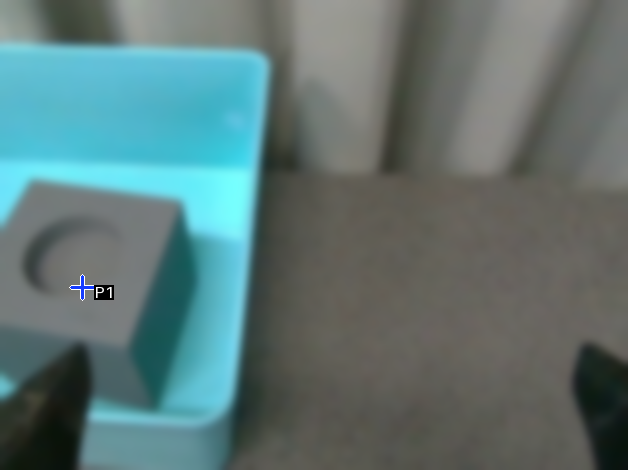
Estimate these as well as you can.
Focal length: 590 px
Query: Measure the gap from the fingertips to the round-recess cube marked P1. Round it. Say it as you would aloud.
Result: Nine inches
